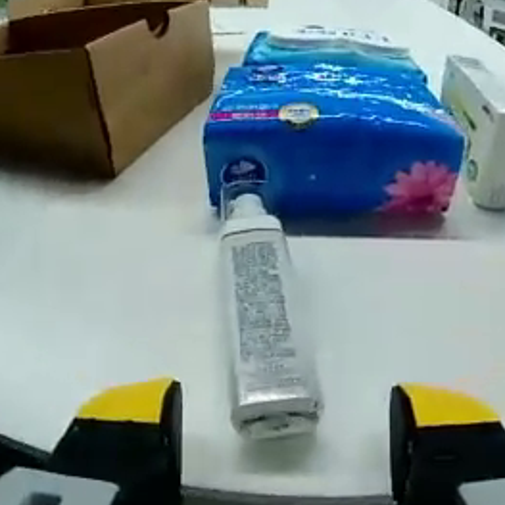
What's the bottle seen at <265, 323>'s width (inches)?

1.0 in

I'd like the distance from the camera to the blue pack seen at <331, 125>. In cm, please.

19.3 cm

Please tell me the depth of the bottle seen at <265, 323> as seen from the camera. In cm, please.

12.7 cm

